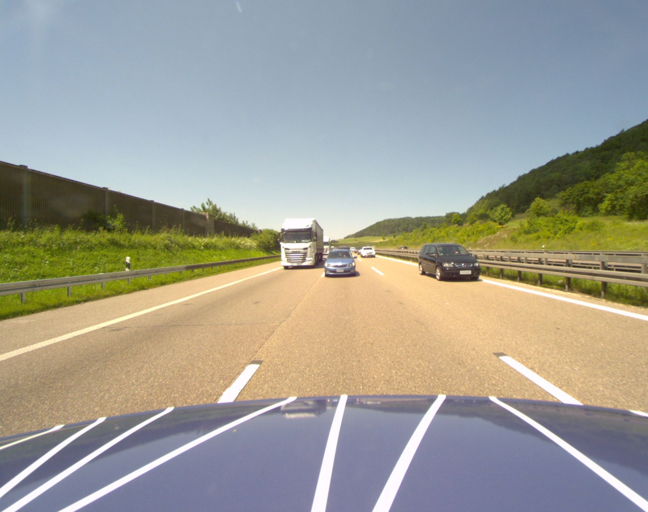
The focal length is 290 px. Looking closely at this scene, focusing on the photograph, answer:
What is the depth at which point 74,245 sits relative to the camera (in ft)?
51.3

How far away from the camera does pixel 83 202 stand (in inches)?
725

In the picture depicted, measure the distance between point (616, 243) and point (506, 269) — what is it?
2977 cm

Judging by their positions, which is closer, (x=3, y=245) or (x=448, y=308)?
(x=448, y=308)

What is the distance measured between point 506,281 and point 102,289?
1653 cm

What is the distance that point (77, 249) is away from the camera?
51.2 ft

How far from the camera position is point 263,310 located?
8.11 meters

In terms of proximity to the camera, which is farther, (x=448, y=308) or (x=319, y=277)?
(x=319, y=277)

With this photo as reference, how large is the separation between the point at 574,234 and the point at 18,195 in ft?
181

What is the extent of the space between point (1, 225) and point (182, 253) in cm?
1042

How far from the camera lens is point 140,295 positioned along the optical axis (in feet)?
39.7

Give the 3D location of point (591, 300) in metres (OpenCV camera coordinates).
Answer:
(7.96, 1.31, 8.06)

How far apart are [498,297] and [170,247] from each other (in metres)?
22.7

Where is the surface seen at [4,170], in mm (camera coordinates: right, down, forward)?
(-14486, -3887, 14264)

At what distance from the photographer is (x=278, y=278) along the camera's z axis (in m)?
16.4

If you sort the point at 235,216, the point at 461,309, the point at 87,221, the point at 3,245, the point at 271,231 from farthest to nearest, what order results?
the point at 271,231 → the point at 235,216 → the point at 87,221 → the point at 3,245 → the point at 461,309

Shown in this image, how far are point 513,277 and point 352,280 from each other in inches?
287

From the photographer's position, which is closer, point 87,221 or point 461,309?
point 461,309

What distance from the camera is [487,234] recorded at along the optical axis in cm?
6728

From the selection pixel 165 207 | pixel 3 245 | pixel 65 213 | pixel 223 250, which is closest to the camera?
pixel 3 245

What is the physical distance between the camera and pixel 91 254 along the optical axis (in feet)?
52.3

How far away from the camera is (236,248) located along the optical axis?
37.6 meters

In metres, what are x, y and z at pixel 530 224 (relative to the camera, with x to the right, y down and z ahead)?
(38.13, -5.74, 50.53)
